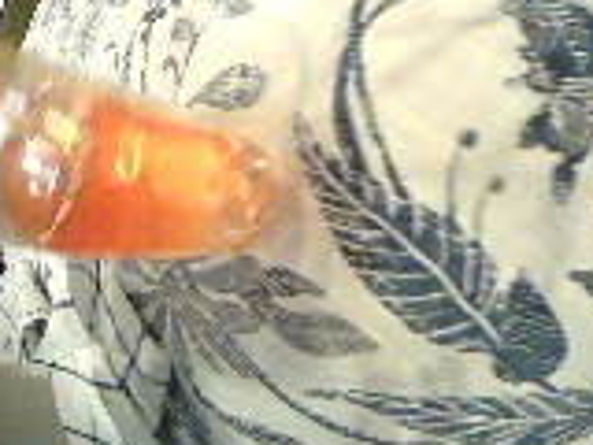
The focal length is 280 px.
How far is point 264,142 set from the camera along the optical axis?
9.2 centimetres

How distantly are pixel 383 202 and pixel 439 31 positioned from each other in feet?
0.170

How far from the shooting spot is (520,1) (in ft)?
0.148

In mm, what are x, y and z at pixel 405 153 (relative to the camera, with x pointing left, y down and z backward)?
(-30, -17, -71)

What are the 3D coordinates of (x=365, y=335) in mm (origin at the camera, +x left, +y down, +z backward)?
(-19, 35, -87)

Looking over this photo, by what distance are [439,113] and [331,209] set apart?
0.041 m

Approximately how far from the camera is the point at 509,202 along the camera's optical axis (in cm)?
6.1

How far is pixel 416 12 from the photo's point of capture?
6.0 centimetres

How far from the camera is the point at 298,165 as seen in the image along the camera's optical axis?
8.8 cm

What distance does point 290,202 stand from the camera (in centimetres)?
9.1

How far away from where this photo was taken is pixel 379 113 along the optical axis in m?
0.072

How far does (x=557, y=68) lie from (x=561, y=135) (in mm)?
18

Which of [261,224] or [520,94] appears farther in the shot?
[261,224]

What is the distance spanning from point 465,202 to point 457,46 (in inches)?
1.69

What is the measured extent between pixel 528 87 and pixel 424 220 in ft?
0.149

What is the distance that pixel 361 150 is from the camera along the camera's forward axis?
77mm

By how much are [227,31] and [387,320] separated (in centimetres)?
11.9

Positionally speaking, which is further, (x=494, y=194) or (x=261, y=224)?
(x=261, y=224)

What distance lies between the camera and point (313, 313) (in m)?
0.094

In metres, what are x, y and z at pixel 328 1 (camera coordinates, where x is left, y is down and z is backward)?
(-0.010, -0.072, -0.072)

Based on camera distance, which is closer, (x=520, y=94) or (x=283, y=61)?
(x=520, y=94)
